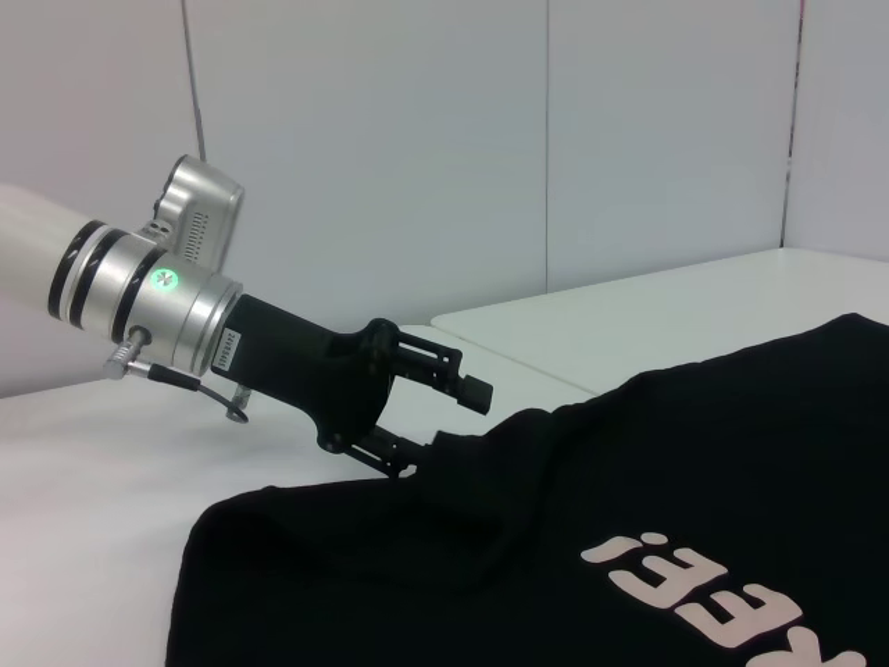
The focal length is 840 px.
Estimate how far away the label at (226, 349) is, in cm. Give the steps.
Real span: about 2.3 cm
Edge pixels: (219, 369), (233, 331)
Span in pixels = sqrt((233 - 219)^2 + (369 - 331)^2) = 40 px
Distance from the camera = focal length * real span / span in pixels = 840 * 2.3 / 40 = 48.3 cm
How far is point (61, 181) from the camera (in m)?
0.733
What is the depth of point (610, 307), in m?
0.947
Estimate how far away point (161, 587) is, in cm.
43.9
